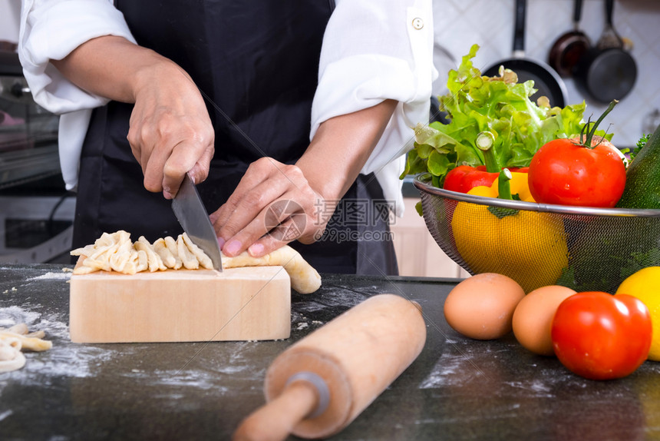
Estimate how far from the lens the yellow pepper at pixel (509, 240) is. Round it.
70 cm
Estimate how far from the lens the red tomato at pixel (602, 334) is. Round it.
60 cm
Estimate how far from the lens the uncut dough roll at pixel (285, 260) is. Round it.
73 cm
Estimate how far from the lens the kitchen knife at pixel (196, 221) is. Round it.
72 cm
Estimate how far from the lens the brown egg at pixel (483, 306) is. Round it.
67 cm
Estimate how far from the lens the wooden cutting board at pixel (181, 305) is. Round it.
67 cm
